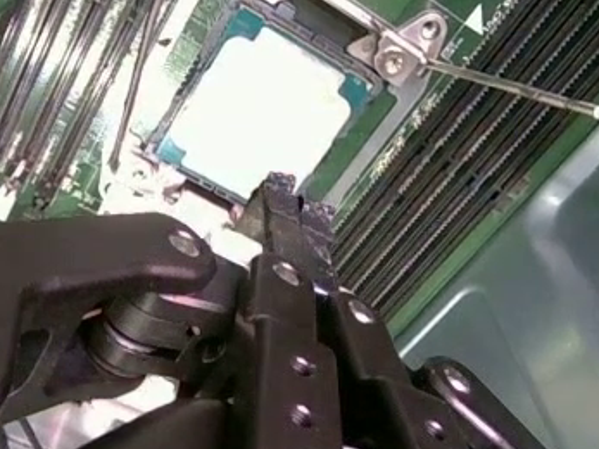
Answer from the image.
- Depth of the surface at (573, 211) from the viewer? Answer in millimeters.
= 222
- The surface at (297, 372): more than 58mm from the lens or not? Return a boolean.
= true
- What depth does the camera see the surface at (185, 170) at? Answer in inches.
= 8.5
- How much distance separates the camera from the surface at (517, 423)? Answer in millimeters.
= 116
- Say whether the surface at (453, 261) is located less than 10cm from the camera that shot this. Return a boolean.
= false
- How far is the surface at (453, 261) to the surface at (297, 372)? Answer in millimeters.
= 161
